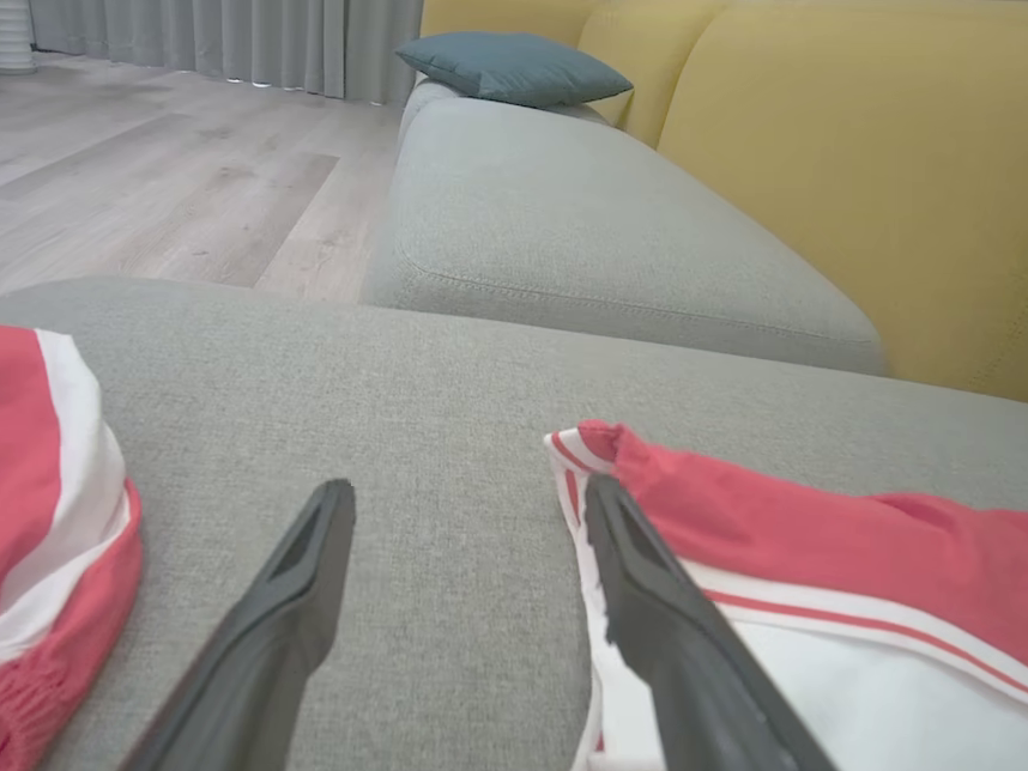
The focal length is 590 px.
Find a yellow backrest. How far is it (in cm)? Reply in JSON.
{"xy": [974, 145], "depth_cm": 58.7}
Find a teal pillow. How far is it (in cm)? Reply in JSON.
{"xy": [506, 67], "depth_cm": 142.4}
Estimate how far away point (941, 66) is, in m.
0.647
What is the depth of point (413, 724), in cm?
16.1
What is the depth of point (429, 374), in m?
0.312
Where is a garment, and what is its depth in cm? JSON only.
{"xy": [990, 648], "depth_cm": 17.4}
